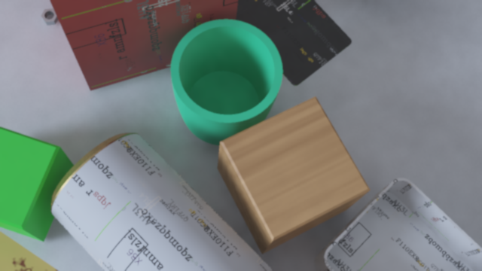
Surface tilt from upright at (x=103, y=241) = 47°
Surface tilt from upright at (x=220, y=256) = 63°
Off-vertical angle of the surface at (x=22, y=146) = 90°
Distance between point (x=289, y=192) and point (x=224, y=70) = 12 centimetres
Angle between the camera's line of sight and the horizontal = 72°
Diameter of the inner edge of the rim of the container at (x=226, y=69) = 5 centimetres
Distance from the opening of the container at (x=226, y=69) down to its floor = 6 centimetres
